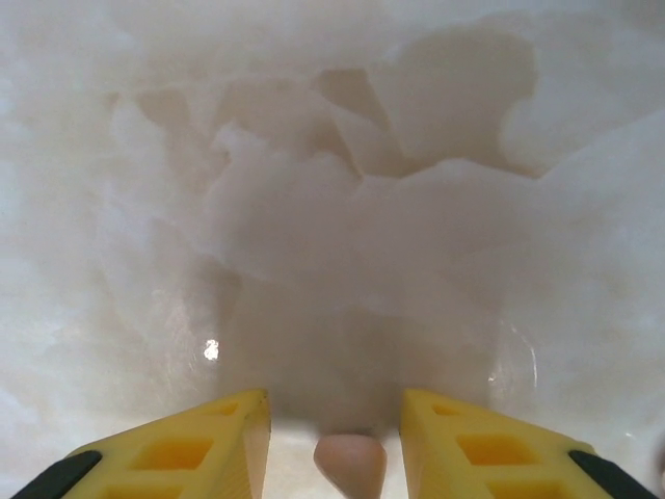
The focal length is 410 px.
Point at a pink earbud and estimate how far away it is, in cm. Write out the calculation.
Position in the image: (350, 464)
Edges: (317, 466), (386, 466)
Span in the image = 386 - 317 = 69 px
True span ~ 1.7 cm
Distance from the camera = focal length * true span / span in the image = 410 * 1.7 / 69 = 10.1 cm
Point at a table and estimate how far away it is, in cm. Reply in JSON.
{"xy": [333, 208], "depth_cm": 8.3}
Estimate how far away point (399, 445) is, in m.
0.097
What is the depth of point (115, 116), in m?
0.082
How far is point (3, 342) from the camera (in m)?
0.098
